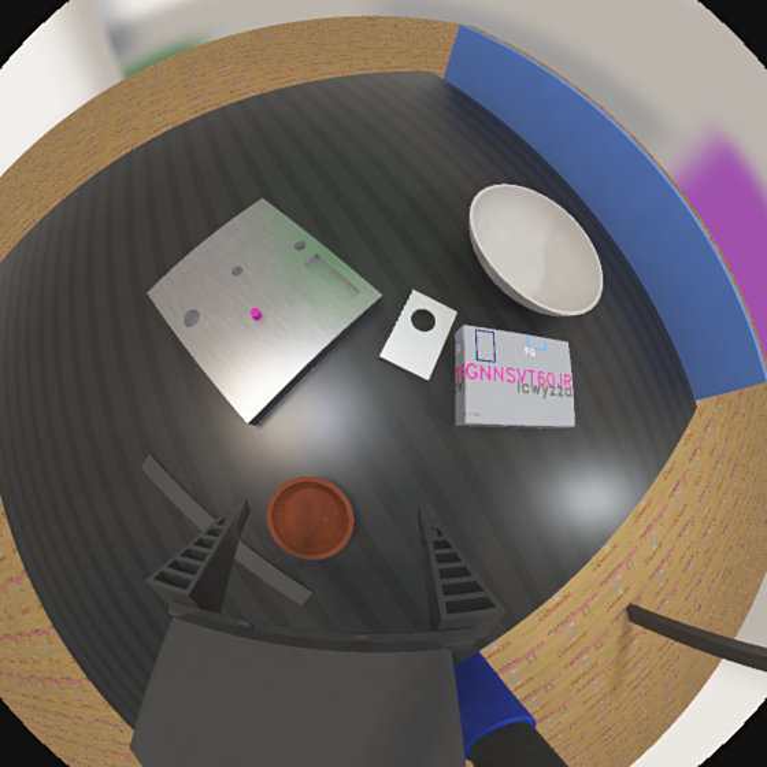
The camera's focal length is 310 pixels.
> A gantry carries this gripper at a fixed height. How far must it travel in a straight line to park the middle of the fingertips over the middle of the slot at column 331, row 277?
16 centimeters
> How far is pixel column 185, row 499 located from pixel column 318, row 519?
11 centimeters
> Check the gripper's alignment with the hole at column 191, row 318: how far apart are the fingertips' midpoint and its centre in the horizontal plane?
17 centimeters
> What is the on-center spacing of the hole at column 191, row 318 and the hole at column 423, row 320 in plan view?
19 centimeters
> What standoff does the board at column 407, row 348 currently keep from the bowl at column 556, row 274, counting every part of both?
4 centimeters
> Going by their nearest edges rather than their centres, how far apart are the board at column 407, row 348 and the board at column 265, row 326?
2 centimeters
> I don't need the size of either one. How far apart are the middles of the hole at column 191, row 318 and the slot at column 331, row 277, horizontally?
12 centimeters
